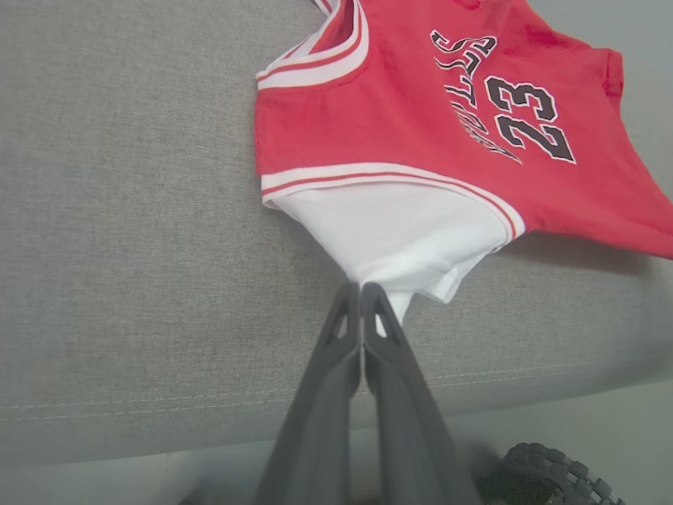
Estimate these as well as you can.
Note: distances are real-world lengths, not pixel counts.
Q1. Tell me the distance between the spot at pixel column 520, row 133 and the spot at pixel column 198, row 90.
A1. 0.260 metres

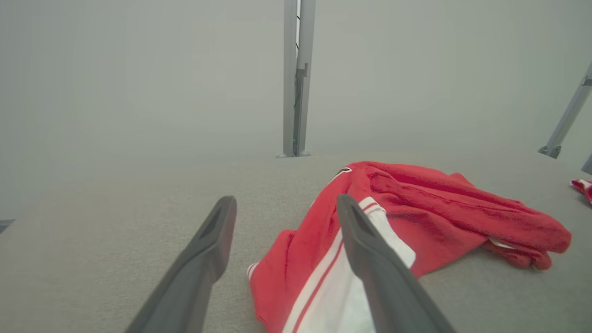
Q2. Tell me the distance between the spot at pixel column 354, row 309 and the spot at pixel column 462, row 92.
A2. 0.865 metres

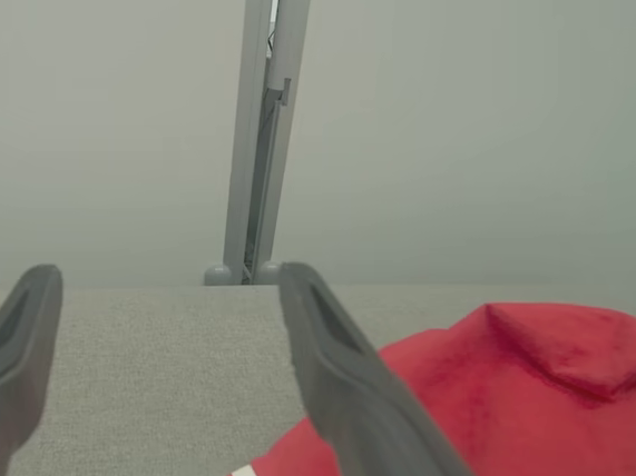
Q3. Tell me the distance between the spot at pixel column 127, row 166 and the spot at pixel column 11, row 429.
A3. 0.642 metres

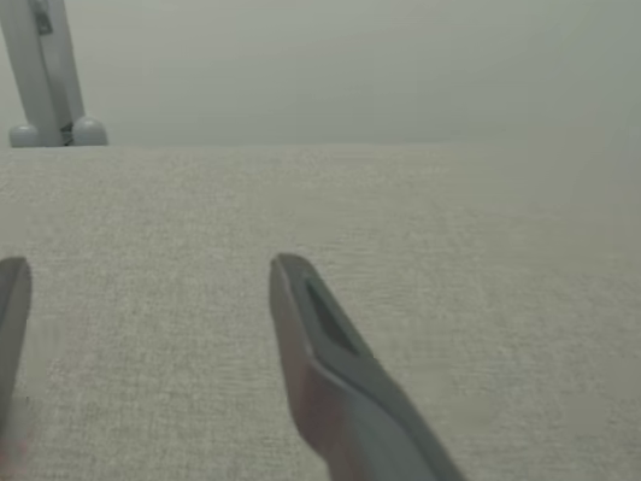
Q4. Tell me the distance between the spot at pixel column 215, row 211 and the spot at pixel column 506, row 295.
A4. 0.145 metres

